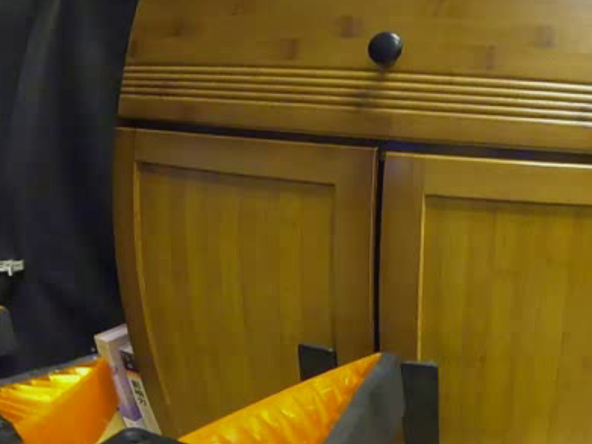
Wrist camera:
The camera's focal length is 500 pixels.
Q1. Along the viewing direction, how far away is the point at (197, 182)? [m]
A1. 0.428 metres.

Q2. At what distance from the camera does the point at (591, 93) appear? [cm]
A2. 28.7 centimetres.

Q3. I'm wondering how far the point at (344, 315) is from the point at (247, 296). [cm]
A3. 9.0 centimetres.

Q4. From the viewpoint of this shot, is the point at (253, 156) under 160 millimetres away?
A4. Nope.

